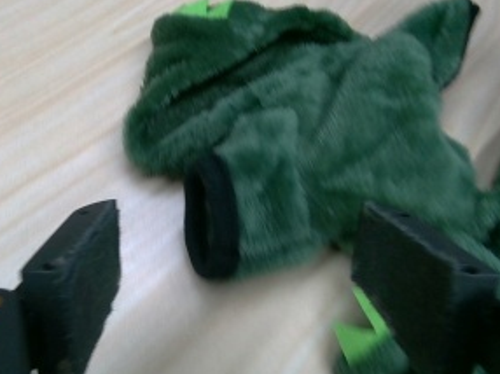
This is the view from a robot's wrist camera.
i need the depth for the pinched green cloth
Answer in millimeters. 161
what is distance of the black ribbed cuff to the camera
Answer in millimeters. 147
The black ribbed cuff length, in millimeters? 51
